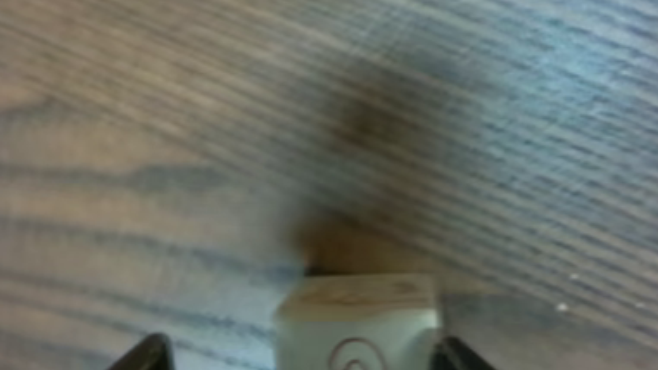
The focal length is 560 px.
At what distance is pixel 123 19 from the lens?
5.27 inches

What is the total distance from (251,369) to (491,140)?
78 millimetres

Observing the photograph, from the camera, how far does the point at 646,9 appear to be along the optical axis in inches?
4.61

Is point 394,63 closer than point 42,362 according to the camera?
Yes

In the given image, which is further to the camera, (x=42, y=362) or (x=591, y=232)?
(x=42, y=362)

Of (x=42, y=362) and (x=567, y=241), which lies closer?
(x=567, y=241)

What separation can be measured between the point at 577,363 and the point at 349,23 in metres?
0.090

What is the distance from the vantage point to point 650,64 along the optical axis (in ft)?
0.387

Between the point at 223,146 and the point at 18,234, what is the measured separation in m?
0.062

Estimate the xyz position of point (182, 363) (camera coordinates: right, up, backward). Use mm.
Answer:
(-37, -45, -140)

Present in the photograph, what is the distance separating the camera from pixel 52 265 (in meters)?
0.143

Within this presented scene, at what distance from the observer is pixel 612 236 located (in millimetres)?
122

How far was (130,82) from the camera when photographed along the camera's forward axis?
0.444ft

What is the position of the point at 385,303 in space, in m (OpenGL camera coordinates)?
(0.010, -0.021, -0.102)

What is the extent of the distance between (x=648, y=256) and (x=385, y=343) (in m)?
0.065

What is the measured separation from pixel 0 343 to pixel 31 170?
48 mm

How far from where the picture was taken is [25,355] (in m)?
0.147

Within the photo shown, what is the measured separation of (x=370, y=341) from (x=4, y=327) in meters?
0.108

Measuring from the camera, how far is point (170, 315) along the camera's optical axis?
140 millimetres

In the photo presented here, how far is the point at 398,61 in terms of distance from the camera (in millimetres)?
125

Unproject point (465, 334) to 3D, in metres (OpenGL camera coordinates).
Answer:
(0.031, -0.033, -0.129)
